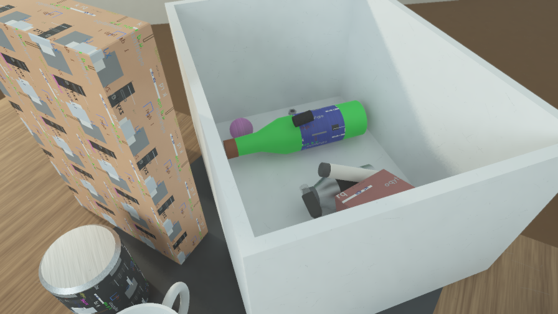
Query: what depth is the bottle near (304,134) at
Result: Approx. 0.540 m.
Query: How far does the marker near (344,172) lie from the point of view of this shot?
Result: Approx. 0.449 m.
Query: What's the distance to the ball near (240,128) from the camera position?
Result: Approx. 0.569 m.
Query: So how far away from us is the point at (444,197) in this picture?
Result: Approx. 0.249 m.
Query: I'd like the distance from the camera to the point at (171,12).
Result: Approx. 0.451 m.
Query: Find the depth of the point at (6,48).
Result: Approx. 0.289 m.
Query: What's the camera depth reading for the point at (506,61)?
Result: Approx. 2.208 m.
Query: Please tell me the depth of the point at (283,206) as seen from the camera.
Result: Approx. 0.501 m.
